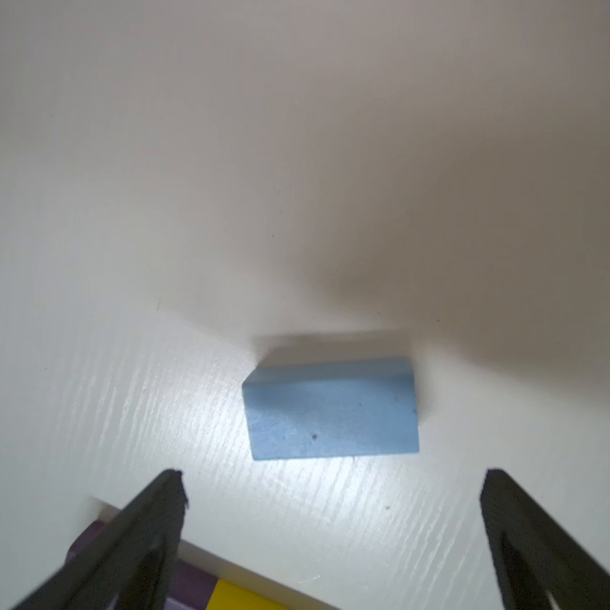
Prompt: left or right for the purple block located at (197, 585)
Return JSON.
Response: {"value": "left"}

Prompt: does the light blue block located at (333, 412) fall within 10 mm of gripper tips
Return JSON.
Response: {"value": false}

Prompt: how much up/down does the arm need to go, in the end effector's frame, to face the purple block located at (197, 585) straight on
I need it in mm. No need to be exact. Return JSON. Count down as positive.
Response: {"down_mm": 78}

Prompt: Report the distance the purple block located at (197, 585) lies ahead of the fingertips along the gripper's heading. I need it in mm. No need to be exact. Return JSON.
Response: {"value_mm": 17}

